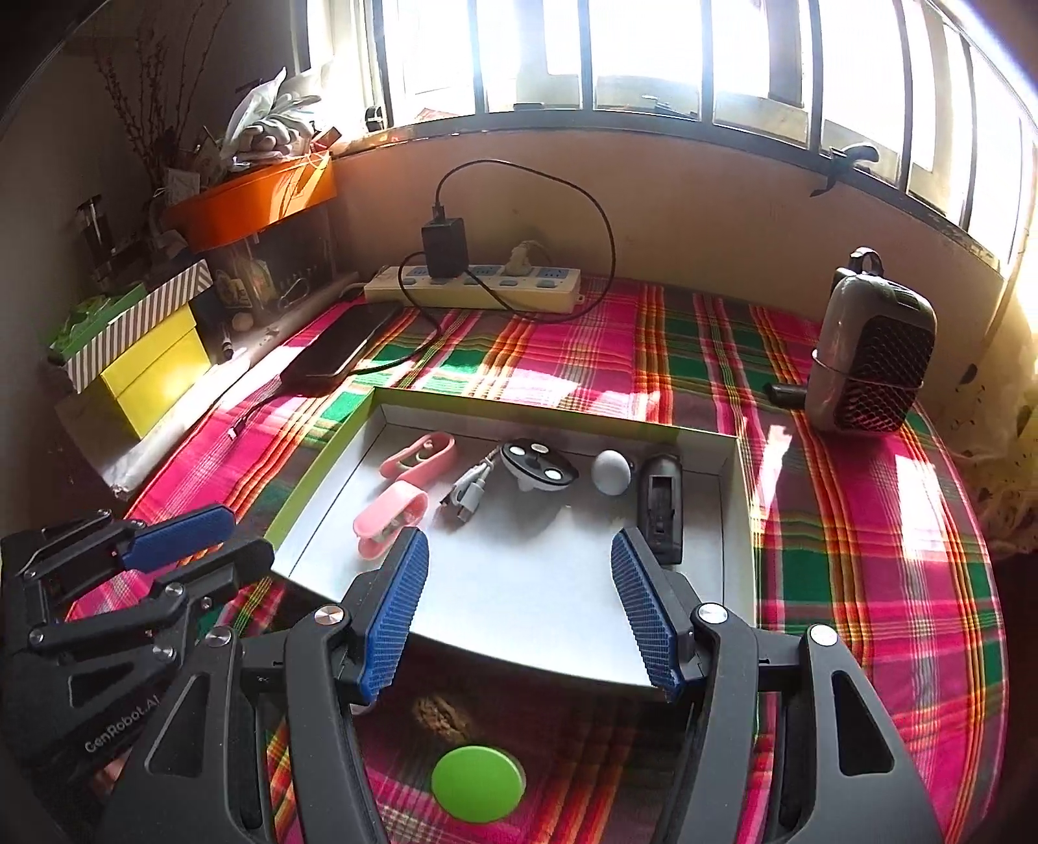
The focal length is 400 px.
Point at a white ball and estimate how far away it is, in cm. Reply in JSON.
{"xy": [610, 470], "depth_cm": 21.8}
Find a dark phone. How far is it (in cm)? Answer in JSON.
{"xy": [325, 361], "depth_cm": 34.1}
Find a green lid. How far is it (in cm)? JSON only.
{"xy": [484, 769], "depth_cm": 10.7}
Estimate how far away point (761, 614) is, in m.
0.167
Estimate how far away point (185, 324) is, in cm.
34.4
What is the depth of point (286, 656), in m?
0.060
